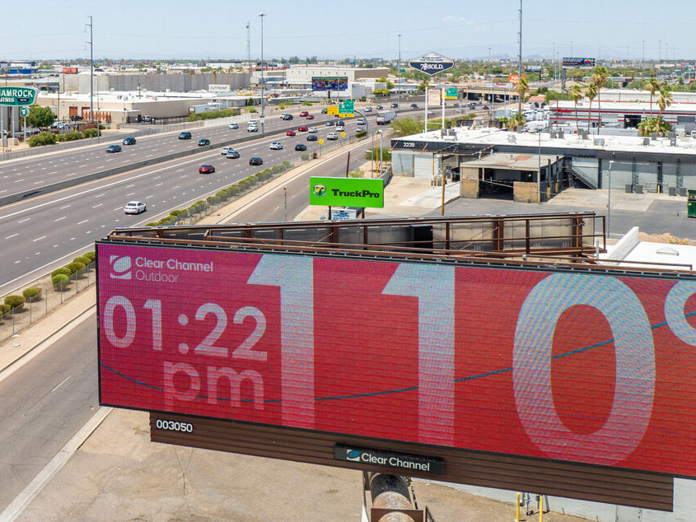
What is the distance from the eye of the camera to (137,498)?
25924 millimetres

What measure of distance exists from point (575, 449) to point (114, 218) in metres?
59.9

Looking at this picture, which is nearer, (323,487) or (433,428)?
(433,428)

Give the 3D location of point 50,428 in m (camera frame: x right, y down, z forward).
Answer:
(-10.88, 6.14, 30.94)

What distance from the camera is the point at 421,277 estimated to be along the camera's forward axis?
17.4m

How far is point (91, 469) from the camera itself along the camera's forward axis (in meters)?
27.8

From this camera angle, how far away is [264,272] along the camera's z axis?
59.8 feet

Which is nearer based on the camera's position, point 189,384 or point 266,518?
point 189,384

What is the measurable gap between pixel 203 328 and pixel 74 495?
10.8 m

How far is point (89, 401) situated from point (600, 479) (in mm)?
22847

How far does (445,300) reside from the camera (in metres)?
17.2

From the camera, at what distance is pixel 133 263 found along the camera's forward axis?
1899cm

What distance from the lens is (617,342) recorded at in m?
16.3

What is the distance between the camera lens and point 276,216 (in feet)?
232

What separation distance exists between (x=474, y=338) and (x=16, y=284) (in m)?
39.4

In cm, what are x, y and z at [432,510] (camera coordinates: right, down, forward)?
(253, 745, 2505)

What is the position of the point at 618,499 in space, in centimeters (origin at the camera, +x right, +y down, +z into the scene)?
(541, 476, 1674)

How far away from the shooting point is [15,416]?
104 feet

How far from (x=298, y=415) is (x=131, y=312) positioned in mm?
4473

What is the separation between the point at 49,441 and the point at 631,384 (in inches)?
842
